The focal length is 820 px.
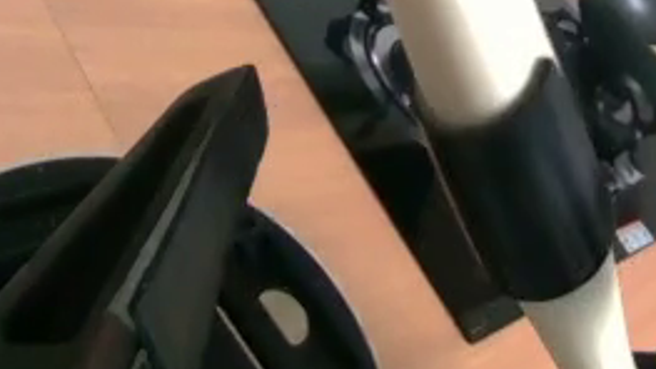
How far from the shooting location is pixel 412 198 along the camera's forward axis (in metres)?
0.657

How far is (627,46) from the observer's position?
0.863 meters

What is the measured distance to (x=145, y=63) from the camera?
1.838 ft

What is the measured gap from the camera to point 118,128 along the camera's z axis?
0.513 m

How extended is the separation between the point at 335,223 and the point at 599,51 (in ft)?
1.575

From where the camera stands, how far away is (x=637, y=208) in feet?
2.872

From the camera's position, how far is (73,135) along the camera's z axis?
0.493 meters

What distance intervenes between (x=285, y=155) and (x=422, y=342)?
0.163 metres

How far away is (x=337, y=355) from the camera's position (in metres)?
0.242

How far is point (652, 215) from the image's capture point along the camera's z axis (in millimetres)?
893

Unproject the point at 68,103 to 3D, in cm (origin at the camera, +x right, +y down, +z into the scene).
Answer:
(-14.6, -4.8, 50.4)

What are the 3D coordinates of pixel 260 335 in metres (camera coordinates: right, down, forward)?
(-0.017, 0.041, 0.232)

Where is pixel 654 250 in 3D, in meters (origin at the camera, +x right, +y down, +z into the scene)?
(0.361, 0.076, 0.850)

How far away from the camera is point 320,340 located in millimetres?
243
